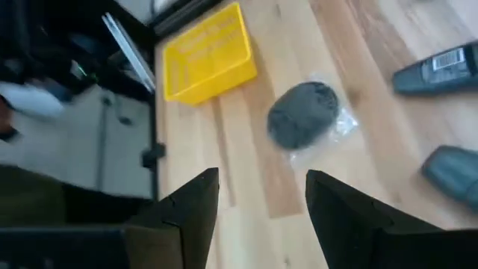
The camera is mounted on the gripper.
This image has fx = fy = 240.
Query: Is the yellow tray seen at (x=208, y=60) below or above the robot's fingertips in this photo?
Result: above
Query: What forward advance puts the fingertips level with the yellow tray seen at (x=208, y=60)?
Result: 36 centimeters
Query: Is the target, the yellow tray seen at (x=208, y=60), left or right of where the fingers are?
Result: left
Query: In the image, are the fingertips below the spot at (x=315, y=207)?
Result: no
